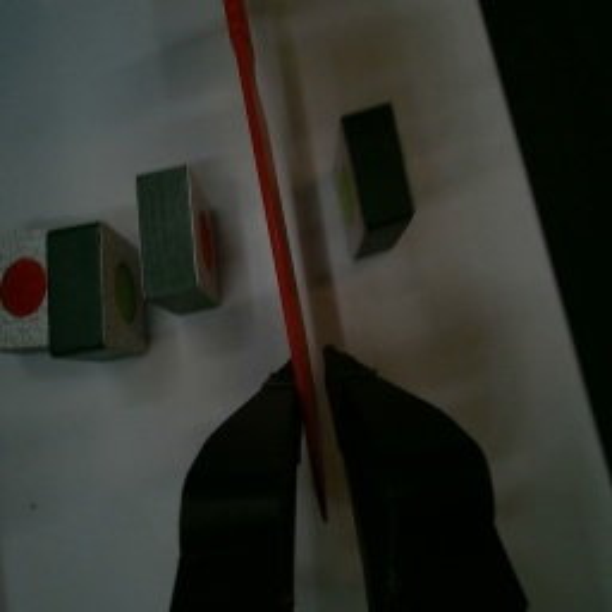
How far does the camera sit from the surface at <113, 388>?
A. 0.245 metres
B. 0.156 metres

B

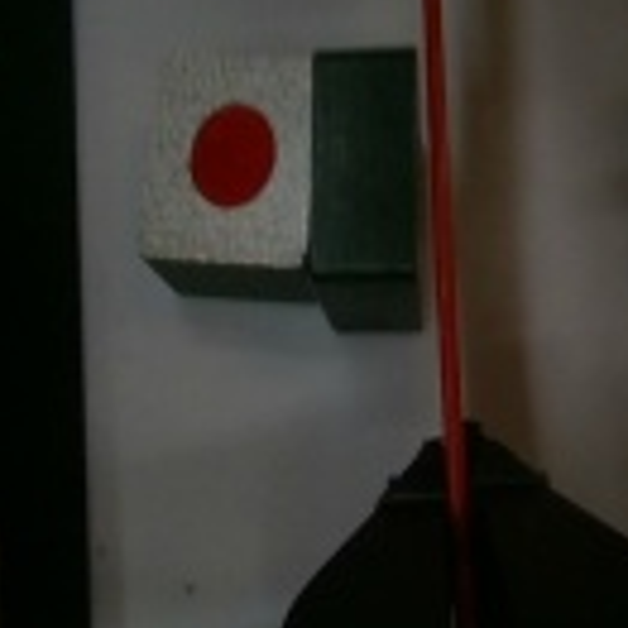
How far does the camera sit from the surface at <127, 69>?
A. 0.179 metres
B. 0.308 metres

A

